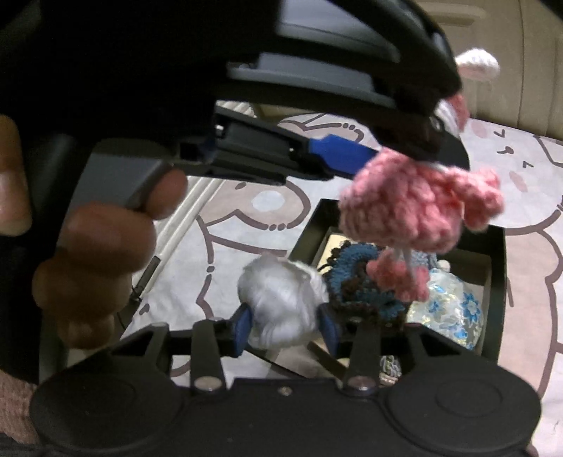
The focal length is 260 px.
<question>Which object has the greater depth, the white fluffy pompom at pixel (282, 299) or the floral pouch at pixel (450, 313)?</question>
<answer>The floral pouch.</answer>
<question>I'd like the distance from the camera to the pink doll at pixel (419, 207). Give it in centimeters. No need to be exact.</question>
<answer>9 cm.</answer>
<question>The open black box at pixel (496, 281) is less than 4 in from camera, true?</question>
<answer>No.</answer>
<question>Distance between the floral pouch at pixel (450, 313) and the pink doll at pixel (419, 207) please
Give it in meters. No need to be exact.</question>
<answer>0.15 m.</answer>
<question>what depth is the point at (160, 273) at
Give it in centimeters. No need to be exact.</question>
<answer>42 cm.</answer>
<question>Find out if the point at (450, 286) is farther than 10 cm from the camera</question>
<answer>Yes.</answer>
